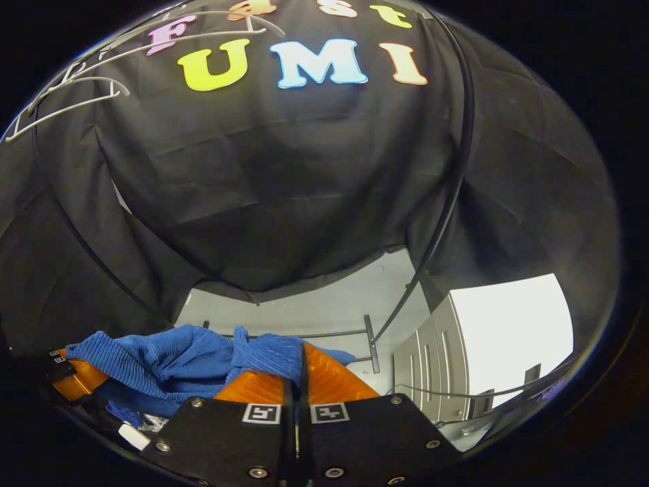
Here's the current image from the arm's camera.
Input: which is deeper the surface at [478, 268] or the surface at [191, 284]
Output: surface at [191, 284]
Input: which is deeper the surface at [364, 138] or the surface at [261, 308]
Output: surface at [261, 308]
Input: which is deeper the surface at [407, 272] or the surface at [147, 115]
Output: surface at [407, 272]
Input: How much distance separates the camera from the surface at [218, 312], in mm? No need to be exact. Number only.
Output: 1009
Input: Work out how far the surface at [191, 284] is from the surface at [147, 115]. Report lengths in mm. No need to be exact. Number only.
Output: 1106
